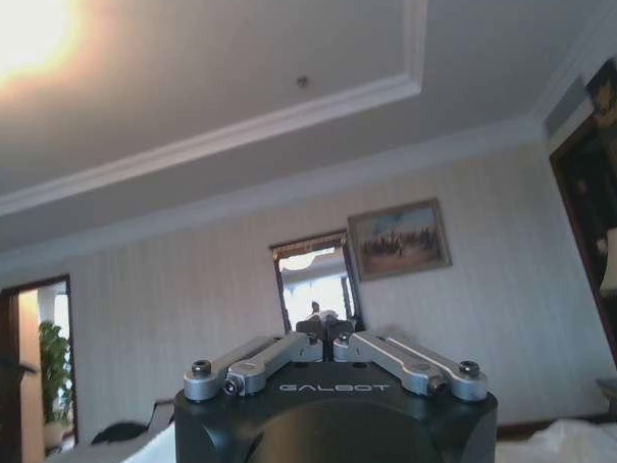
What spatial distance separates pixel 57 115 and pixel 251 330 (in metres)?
2.326

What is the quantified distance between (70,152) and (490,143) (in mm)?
3403

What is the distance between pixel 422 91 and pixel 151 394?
3648mm

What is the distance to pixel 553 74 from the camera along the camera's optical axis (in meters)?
2.828

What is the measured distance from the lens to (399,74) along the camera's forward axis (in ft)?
8.856

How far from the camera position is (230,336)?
3.789 m

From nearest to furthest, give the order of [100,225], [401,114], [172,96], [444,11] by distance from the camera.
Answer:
1. [444,11]
2. [172,96]
3. [401,114]
4. [100,225]

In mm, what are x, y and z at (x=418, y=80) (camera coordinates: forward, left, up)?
(2614, -719, 988)

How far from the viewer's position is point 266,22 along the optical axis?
201.3cm

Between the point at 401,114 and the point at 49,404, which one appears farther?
the point at 49,404

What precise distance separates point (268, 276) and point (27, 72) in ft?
7.960

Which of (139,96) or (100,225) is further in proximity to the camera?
(100,225)

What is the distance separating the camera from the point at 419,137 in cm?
348.5

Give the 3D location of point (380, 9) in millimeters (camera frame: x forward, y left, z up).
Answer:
(2068, -375, 1149)

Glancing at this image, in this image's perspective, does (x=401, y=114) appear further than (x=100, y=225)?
No

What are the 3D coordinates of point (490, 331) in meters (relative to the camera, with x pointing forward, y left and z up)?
(3.273, -1.490, -0.826)

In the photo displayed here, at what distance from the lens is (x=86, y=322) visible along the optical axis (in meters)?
4.207

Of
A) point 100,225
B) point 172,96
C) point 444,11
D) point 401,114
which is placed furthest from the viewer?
point 100,225

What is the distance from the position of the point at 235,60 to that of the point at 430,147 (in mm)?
2078

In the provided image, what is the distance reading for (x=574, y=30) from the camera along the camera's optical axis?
7.768 ft

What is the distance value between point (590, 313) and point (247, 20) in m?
3.237

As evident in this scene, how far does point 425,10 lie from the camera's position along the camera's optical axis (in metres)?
1.963

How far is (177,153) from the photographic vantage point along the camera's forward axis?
307.9 cm
